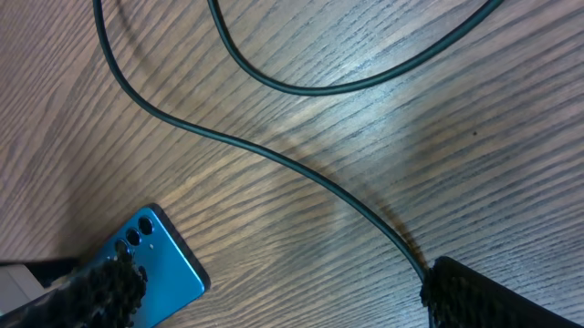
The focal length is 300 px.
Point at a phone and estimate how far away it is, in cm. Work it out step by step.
Position in the image: (149, 240)
Edge pixels: (120, 230), (179, 309)
Span in pixels = √((179 - 120)² + (309 - 230)²) = 99 px
Real span ≈ 7.3 cm
Distance = focal length · real span / span in pixels = 300 · 7.3 / 99 = 22.1 cm
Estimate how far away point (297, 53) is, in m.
0.158
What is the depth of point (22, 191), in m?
0.268
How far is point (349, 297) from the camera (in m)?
0.173
